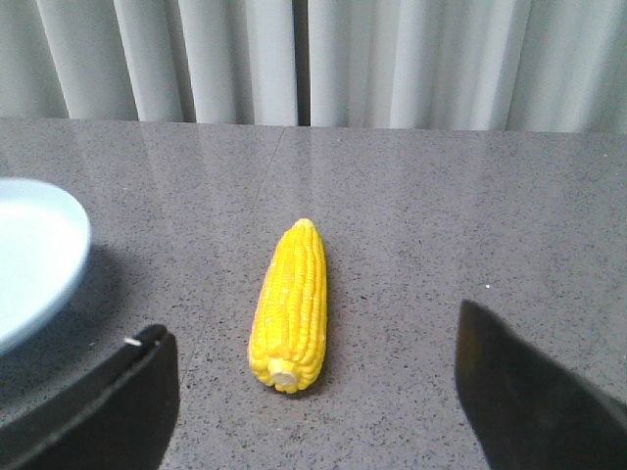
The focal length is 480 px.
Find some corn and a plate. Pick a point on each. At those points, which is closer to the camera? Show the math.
Corn: pixel (288, 337), depth ~ 30.6 cm
Plate: pixel (44, 222), depth ~ 43.6 cm
Depths: 30.6 < 43.6
Closer to the camera: corn
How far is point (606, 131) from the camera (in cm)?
68.0
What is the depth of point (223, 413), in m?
0.313
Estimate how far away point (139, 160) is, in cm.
61.8
